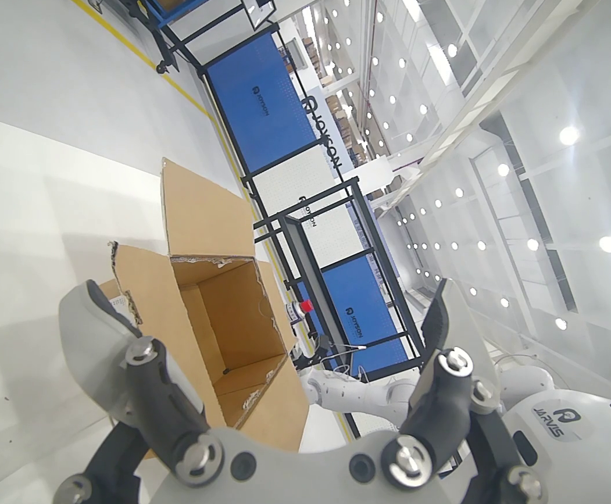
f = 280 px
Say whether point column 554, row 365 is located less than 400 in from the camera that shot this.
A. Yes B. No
A
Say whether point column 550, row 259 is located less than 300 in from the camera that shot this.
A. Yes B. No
A
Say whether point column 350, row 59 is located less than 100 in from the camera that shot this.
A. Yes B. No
B
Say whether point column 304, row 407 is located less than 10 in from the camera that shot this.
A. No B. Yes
A
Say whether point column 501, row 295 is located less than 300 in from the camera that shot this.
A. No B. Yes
B
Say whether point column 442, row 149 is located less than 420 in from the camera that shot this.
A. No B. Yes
B
